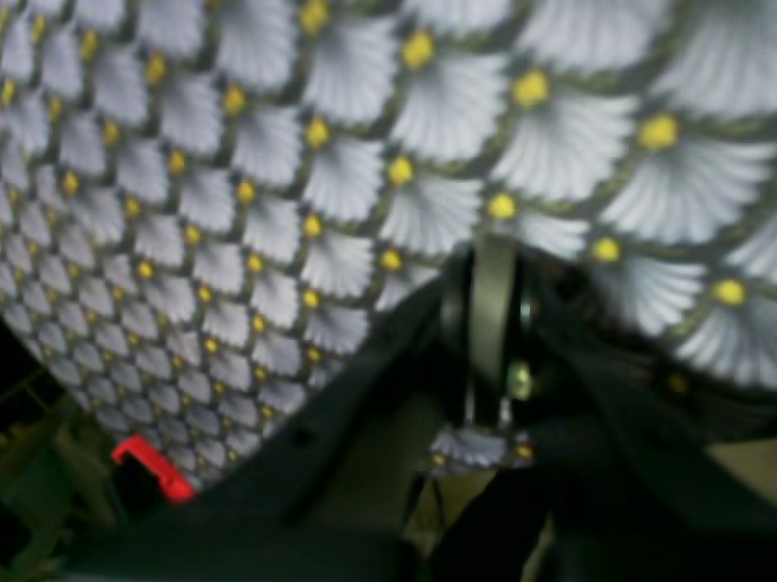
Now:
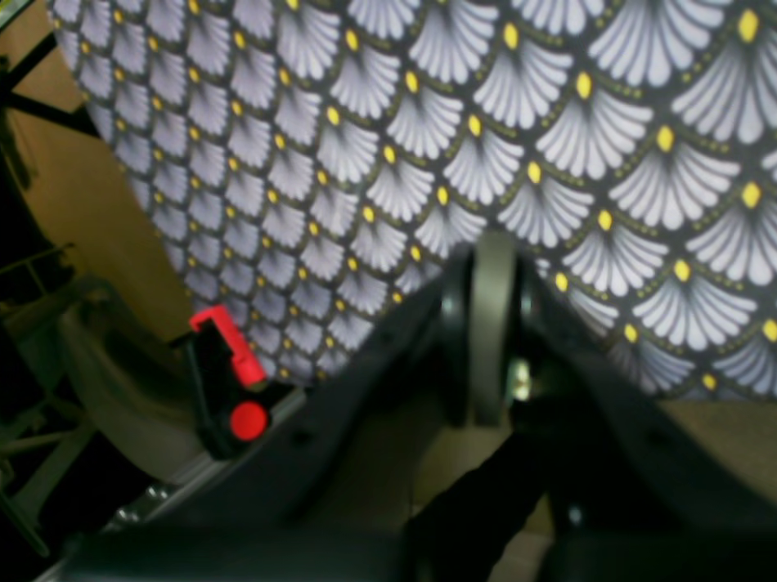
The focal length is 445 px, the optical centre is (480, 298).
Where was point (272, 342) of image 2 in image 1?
[218, 454]
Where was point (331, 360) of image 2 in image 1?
hidden
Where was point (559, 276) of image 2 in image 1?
hidden
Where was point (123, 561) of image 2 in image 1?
on the gripper
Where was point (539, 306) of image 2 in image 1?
on the gripper
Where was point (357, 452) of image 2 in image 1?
on the gripper
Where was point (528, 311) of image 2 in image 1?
on the gripper
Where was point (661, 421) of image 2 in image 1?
on the gripper
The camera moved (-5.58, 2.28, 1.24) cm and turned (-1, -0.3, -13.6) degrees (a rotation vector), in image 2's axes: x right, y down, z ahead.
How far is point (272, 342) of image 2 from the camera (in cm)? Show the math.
Match in image 1: (218, 454)
Lens distortion: small
Corrected for the turn = (218, 454) rotated by (1, 0.3, 13.6) degrees = (194, 380)
Parallax in x = 194 - 272 = -78 px
Pixels from centre = 194 - 480 = -286 px
Depth = (focal length * move right - pixels from centre * move ahead) / parallax = (445 * (-5.58) - (-286) * 1.24) / (-78) = (-2483.1 - (-354.64)) / (-78) = -2128.46 / (-78) = 27.3 cm
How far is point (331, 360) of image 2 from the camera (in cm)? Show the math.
Match in image 1: hidden, so can't triangulate
Depth by eye: about 23.9 cm
